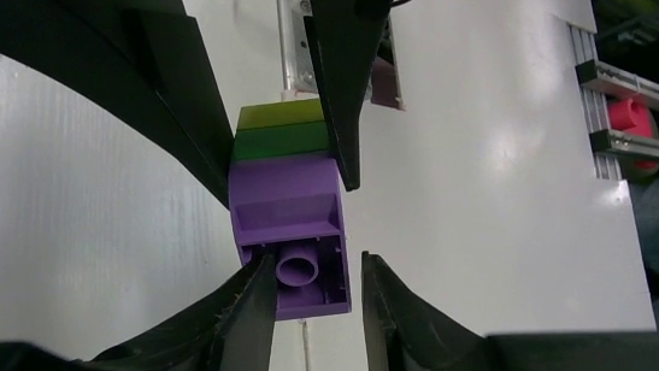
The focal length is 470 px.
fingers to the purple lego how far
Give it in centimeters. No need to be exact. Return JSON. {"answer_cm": 3}
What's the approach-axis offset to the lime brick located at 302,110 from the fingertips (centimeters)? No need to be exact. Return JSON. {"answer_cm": 5}
